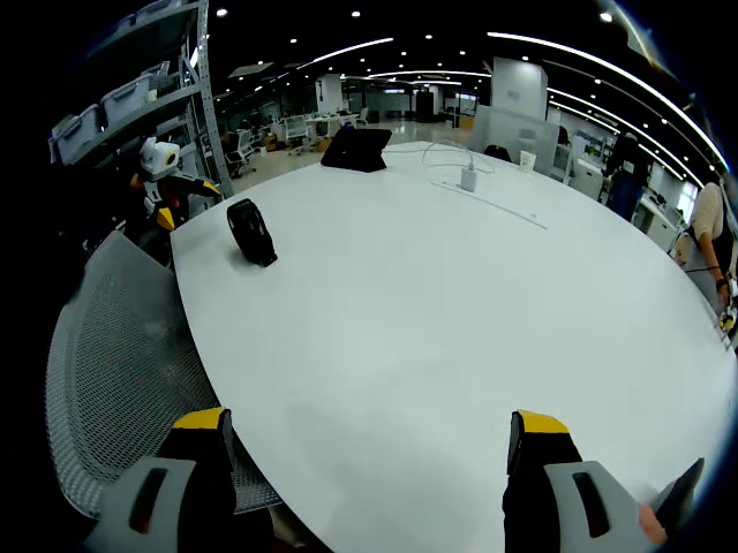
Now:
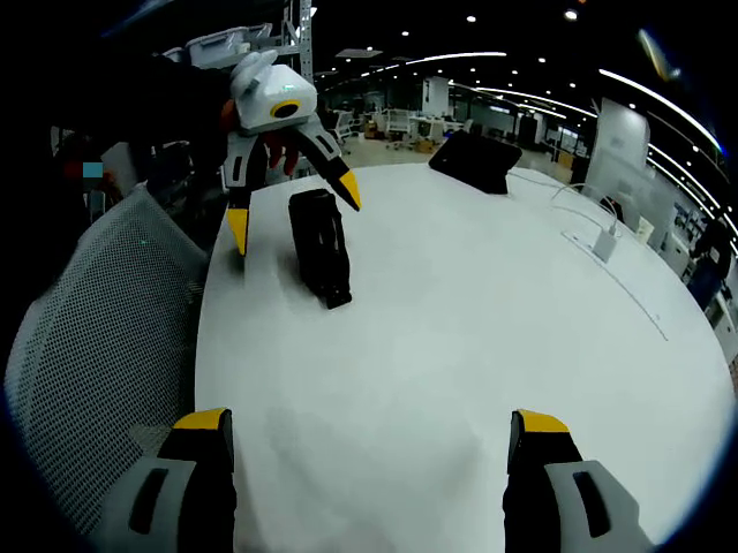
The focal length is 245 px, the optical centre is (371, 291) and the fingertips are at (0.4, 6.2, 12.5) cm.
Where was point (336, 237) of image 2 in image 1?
[260, 224]
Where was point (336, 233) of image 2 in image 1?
[259, 221]
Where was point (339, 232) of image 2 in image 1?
[261, 221]
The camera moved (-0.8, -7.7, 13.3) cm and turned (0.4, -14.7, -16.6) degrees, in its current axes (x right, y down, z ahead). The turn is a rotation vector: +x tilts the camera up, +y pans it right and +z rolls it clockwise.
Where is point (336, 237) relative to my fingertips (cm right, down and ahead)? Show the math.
Match in image 1: (260, 224)
Lens distortion: too large to triangulate
Depth by eye ≈ 20.9 cm
Right of the camera = (x − centre x) × depth ÷ focal length = (336 − 371) × 20.9 ÷ 245 = -3.0 cm
Down from the camera = (y − centre y) × depth ÷ focal length = (237 − 291) × 20.9 ÷ 245 = -4.6 cm
From the fingertips = (right, down, depth) − fingertips = (-3.0, -4.6, 20.9) − (0.4, 6.2, 12.5) = (-3.4, -10.8, 8.4) cm
Between the fingers? no
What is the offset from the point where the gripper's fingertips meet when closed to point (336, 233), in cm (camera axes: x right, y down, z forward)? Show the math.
Match in image 1: (259, 221)
Lens distortion: too large to triangulate
Depth by eye ≈ 20.8 cm
Right of the camera ≈ -3.1 cm
Down from the camera ≈ -5.1 cm
From the fingertips = (right, down, depth) − fingertips = (-3.1, -5.1, 20.8) − (0.4, 6.2, 12.5) = (-3.5, -11.3, 8.3) cm
Between the fingers? no
